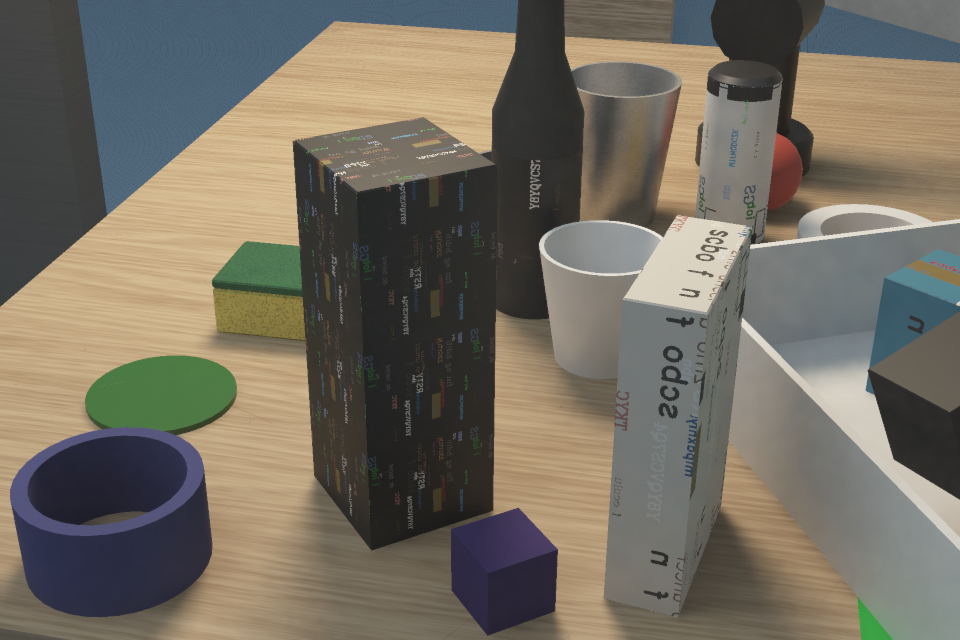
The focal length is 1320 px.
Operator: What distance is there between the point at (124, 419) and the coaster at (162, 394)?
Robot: The distance of the point at (124, 419) from the coaster at (162, 394) is about 3.3 centimetres.
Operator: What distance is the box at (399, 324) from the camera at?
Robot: The camera sees the box at (399, 324) at a depth of 62.1 centimetres.
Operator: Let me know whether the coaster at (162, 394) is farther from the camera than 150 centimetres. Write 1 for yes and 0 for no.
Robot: 0
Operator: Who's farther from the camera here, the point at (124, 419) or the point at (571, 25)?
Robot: Of the point at (124, 419) and the point at (571, 25), the one sitting further away is the point at (571, 25).
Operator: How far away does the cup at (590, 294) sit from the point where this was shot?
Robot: In this image, the depth of the cup at (590, 294) is roughly 78.9 centimetres.
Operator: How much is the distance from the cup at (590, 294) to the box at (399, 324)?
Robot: Straight-line distance, the cup at (590, 294) to the box at (399, 324): 19.8 centimetres.
